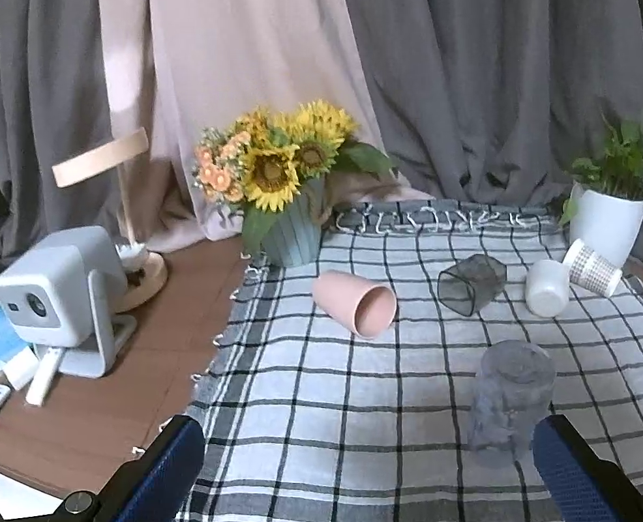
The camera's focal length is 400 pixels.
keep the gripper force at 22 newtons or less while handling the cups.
Depth comparison between the sunflower vase located at 289,188 and the checked cloth located at 373,436: which is farther?
the sunflower vase

Order the potted plant located at 612,208 and the white projector located at 60,299 by distance to the camera: which is closest?
the white projector

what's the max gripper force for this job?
22 newtons

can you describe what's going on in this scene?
several cups are scattered on a checkered cloth with a fringed edge, some of them lying on their sides. there are sunflowers in a vase and a leafy plant in a white pot behind them, and a white device and a lamp-like stand on the brown surface to the left. gray and pale curtains hang in the background.

dist the white projector located at 60,299 to the checked cloth located at 373,436?
414 mm

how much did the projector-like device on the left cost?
can't tell its price from a photo.

How far into the scene is the pink cup located at 355,300, counting from the camera?
487 mm

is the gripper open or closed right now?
it's open, with the two fingers spread wide apart.

